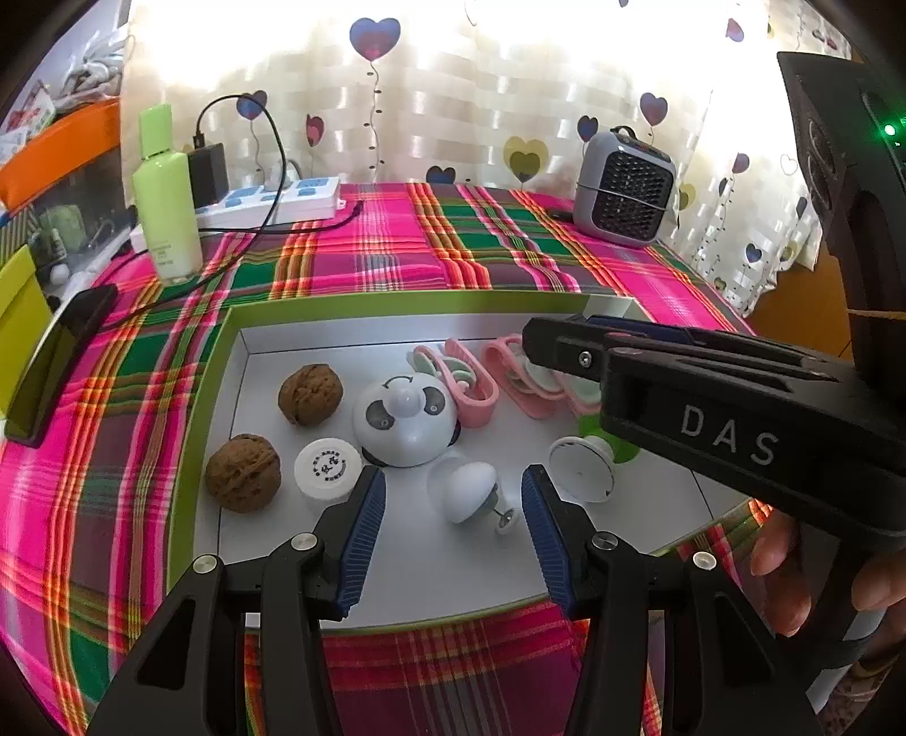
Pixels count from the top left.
Does reaching the grey heater with the camera take a longer move than reaching the white round cap at pixel (x=328, y=467)?
Answer: yes
If every pixel's x is replaced by image width minus x, does the grey heater then sit to the left or right of the power strip?
Answer: left
If you stood facing the lens, would the grey heater be on your right compared to the white round cap at pixel (x=328, y=467)?
Answer: no
Using screen coordinates where y increases downward, is the dy needed to move a cursor from the grey heater to the panda toy positive or negative?
Answer: positive
If this scene were split into depth-ordered layers for compositing, would the layer for the panda toy sit above the layer for the grey heater?
Answer: yes
If a fog effect that thickens with distance were added to this image, which of the white round cap at pixel (x=328, y=467) or the power strip would stay more clearly visible?
Answer: the white round cap
